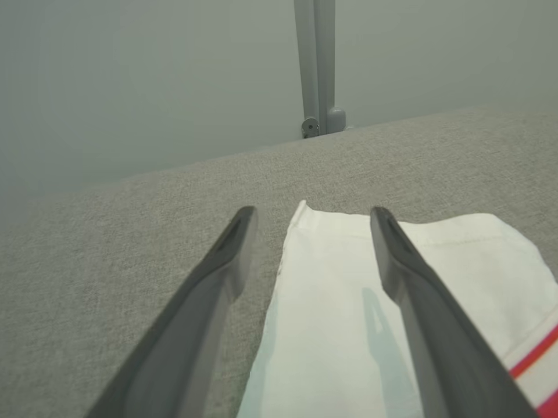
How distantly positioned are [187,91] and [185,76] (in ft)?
0.079

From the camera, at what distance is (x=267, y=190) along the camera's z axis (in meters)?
0.202

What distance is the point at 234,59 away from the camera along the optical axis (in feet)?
1.491

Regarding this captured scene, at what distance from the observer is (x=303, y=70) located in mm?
493

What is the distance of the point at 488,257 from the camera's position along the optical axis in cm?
12.7

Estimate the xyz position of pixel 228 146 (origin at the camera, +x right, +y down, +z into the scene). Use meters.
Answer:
(-0.095, -0.121, 0.552)

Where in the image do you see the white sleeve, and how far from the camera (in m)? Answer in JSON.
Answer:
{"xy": [340, 302], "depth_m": 0.131}

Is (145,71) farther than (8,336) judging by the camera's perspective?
Yes

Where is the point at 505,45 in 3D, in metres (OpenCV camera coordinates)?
(0.456, -0.330, 0.511)

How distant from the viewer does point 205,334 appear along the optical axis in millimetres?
68

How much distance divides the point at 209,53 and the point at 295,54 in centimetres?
14.1

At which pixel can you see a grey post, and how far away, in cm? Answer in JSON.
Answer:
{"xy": [317, 64], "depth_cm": 49.0}

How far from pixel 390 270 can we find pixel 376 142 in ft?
0.561

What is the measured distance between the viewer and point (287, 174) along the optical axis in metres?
0.212

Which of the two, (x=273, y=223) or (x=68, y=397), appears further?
(x=273, y=223)

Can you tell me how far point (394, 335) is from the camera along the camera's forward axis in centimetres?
11.7

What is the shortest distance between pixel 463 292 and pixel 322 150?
14.7cm

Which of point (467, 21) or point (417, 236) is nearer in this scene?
point (417, 236)

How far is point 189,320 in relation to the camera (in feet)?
0.225
